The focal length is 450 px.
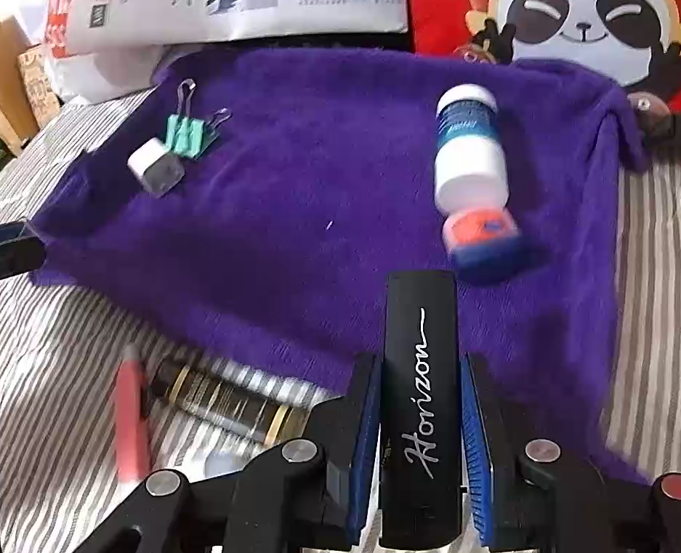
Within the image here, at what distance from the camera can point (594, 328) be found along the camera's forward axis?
14.6 cm

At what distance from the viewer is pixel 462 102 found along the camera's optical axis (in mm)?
224

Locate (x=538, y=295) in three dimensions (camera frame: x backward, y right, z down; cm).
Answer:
(-19.0, 9.0, 0.9)

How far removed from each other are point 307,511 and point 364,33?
0.996ft

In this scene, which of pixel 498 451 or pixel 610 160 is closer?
pixel 498 451

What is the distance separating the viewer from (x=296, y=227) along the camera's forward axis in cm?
24.5

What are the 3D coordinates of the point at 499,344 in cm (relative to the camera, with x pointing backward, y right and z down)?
(-18.3, 6.8, 3.0)

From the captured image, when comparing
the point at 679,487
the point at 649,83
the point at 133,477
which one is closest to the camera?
the point at 679,487

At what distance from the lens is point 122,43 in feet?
0.916

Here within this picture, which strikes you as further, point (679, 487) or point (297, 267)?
point (297, 267)

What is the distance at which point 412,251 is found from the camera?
0.718ft

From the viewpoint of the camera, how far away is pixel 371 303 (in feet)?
0.686

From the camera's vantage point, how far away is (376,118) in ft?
0.923

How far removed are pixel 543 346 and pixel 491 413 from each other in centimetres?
10.6

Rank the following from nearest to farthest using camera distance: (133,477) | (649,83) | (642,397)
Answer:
(642,397) → (133,477) → (649,83)

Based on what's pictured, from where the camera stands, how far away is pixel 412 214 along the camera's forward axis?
0.758ft

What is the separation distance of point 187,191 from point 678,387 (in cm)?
30.2

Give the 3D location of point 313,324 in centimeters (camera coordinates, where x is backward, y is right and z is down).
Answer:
(-21.0, -1.3, 2.2)

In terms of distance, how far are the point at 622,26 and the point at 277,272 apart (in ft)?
0.786

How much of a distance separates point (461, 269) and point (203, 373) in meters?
0.130

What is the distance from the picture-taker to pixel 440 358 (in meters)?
0.117

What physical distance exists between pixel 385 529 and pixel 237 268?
168 mm
